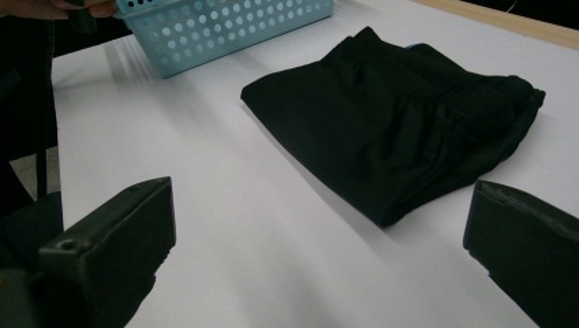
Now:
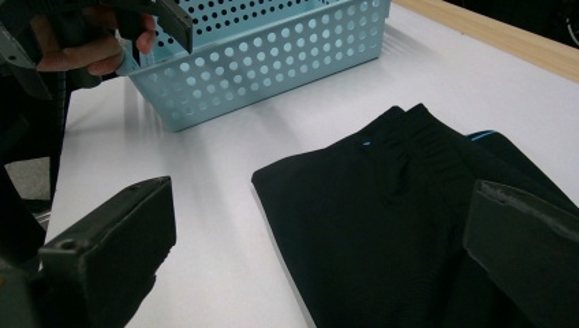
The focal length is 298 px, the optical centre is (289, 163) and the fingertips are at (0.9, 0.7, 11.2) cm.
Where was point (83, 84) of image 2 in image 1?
[81, 28]
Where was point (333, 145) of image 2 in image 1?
[304, 65]
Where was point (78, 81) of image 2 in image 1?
[78, 24]
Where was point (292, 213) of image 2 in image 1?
[278, 107]
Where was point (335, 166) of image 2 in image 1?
[307, 76]
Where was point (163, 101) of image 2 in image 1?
[154, 46]
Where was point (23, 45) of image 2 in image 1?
out of view
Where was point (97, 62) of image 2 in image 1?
[98, 4]
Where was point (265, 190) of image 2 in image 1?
[253, 97]
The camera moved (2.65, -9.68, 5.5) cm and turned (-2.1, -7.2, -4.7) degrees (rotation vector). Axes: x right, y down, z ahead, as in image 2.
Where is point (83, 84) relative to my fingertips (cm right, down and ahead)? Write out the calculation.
In image 1: (81, 28)
Lens distortion: small
With the camera's turn undone = (81, 28) rotated by (2.1, 7.2, 4.7) degrees = (141, 11)
Parallax in y = 11 - 84 = -73 px
Pixels from centre = 11 - 163 = -152 px
Depth = (focal length × move down - pixels from centre × move ahead) / parallax = (298 × (-9.68) - (-152) × 5.5) / (-73) = (-2884.64 - (-836)) / (-73) = -2048.64 / (-73) = 28.1 cm
Right of the camera ≈ -19.5 cm
Down from the camera ≈ -7.7 cm
Offset = (right, down, depth) - fingertips = (-19.5, -7.7, 28.1) - (0.9, 0.7, 11.2) = (-20.4, -8.4, 16.9) cm
Would closing now pinch that exact spot? no
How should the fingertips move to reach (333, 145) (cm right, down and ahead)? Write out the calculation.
In image 1: (304, 65)
Lens distortion: small
With the camera's turn undone = (304, 65) rotated by (2.1, 7.2, 4.7) degrees = (351, 54)
Parallax in y = 54 - 145 = -91 px
Pixels from centre = 54 - 163 = -109 px
Depth = (focal length × move down - pixels from centre × move ahead) / parallax = (298 × (-9.68) - (-109) × 5.5) / (-91) = (-2884.64 - (-599.5)) / (-91) = -2285.14 / (-91) = 25.1 cm
Right of the camera = (x - centre x) × depth / focal length = (333 - 289) × 25.1 / 298 = 3.7 cm
Down from the camera = (y - centre y) × depth / focal length = (145 - 163) × 25.1 / 298 = -1.5 cm
Offset = (right, down, depth) - fingertips = (3.7, -1.5, 25.1) - (0.9, 0.7, 11.2) = (2.8, -2.2, 13.9) cm
Would closing now pinch that exact spot? no
